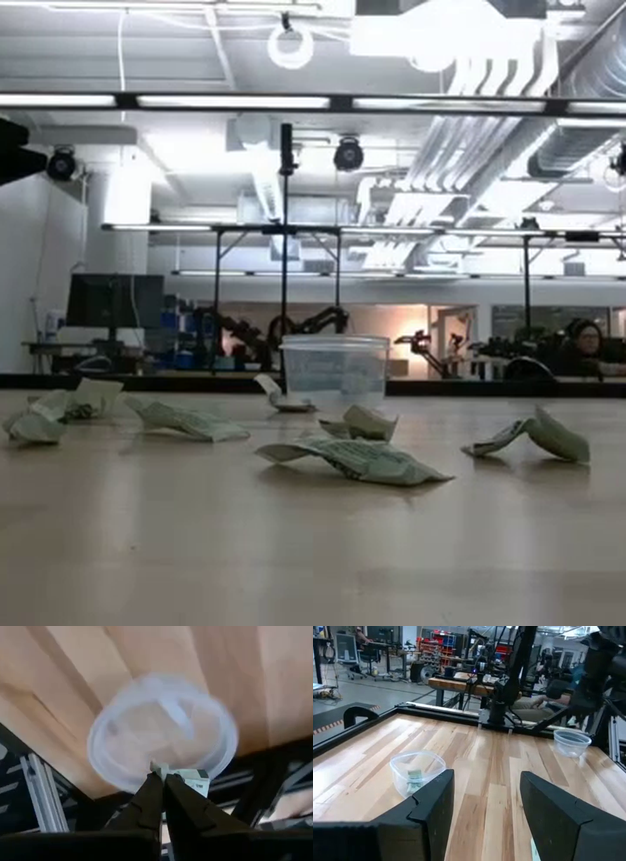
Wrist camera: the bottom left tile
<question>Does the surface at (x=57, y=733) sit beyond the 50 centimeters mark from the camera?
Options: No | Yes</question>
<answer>No</answer>
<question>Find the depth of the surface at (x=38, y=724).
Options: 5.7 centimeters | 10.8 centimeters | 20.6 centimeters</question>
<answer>20.6 centimeters</answer>
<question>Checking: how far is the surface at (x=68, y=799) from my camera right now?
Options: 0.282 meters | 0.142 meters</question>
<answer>0.282 meters</answer>
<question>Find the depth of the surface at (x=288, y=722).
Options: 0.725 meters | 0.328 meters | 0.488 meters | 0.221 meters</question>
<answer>0.221 meters</answer>
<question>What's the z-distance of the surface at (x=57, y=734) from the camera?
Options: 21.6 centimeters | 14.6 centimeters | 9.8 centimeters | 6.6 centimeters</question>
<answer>21.6 centimeters</answer>
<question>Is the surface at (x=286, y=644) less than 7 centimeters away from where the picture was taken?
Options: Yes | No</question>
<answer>No</answer>
